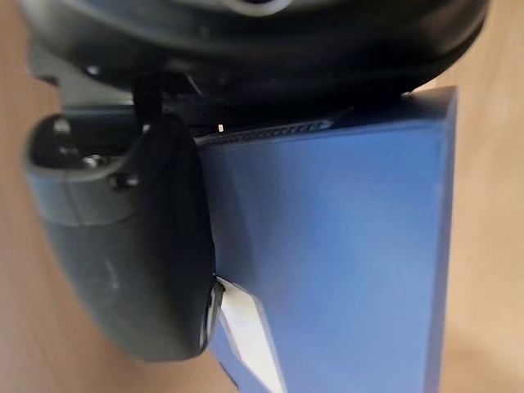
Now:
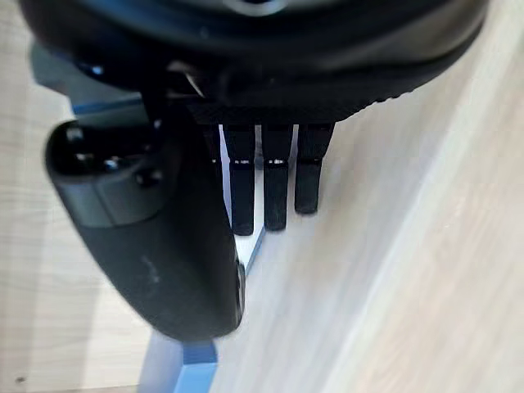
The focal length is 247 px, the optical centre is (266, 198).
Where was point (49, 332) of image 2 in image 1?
hidden
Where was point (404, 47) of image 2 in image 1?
on the gripper
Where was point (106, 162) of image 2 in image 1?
on the gripper
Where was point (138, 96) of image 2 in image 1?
on the gripper
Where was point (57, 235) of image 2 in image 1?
hidden
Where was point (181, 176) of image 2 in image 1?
on the gripper
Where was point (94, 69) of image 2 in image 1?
on the gripper
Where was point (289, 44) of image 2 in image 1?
on the gripper
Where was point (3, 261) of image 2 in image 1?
hidden
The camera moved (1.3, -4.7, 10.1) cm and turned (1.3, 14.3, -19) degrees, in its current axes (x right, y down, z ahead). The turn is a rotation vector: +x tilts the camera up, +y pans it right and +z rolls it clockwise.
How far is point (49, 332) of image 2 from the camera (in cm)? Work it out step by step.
In image 1: hidden, so can't triangulate
Depth by eye ≈ 38.4 cm
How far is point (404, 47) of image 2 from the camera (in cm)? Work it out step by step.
In image 1: it moves with the camera, so can't triangulate
Depth by eye ≈ 4.7 cm
